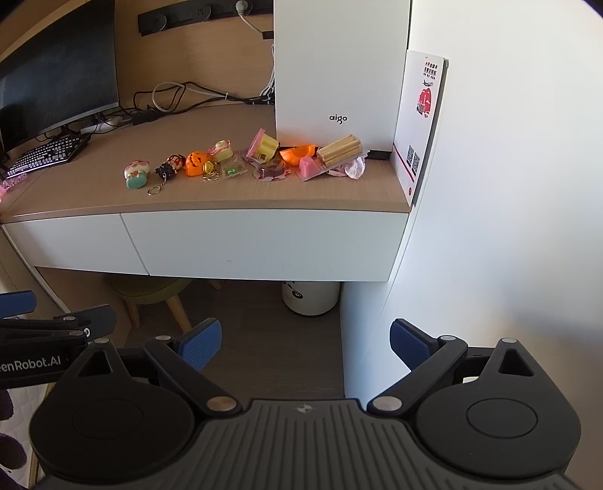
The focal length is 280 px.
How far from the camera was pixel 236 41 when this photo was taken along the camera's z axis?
2.223ft

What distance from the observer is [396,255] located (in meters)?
0.478

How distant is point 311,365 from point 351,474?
1.137 metres

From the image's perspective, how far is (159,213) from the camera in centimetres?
42.4

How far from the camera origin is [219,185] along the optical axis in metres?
0.441

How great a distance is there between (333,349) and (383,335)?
0.632 m

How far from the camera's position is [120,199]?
1.404 feet

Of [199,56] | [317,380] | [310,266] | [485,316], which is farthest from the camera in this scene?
[317,380]

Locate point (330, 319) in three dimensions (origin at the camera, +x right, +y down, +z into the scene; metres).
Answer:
(0.116, 0.295, 1.232)

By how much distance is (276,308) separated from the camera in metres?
1.280

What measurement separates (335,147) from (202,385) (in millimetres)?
437

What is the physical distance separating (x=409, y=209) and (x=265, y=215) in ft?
0.717

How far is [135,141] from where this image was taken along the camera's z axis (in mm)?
639

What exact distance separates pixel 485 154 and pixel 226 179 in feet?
1.259

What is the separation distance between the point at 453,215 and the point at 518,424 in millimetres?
285

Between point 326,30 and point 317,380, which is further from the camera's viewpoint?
point 317,380

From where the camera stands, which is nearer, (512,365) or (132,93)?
(512,365)

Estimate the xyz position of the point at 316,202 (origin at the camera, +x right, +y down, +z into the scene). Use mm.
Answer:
(17, -74, 414)

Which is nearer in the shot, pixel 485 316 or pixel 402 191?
pixel 485 316

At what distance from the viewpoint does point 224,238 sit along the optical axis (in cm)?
46.0

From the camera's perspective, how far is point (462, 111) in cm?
24.0

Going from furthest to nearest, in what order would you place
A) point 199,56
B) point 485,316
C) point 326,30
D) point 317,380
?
1. point 317,380
2. point 199,56
3. point 326,30
4. point 485,316

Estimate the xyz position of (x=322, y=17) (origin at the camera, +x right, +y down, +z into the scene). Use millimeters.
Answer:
(29, -368, 334)
